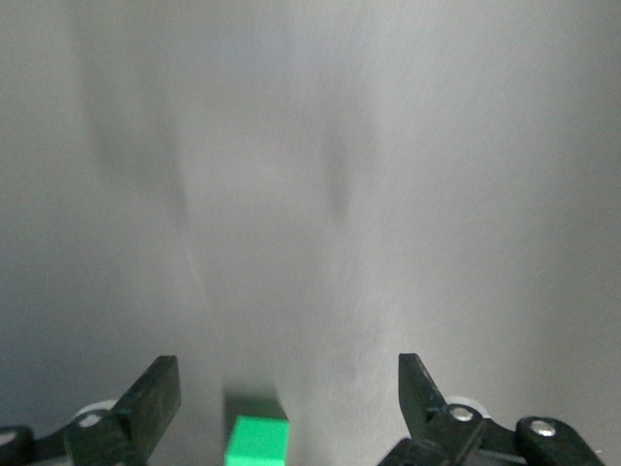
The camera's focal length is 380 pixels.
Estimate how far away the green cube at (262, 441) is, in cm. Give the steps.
Actual size ≈ 3.6 cm
Edges: (230, 441), (287, 441)
Size in pixels = 287 - 230 = 57 px
Depth = focal length · actual size / size in pixels = 380 · 3.6 / 57 = 24.0 cm
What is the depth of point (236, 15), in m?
0.198
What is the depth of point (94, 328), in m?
0.242
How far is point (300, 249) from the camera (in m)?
0.228
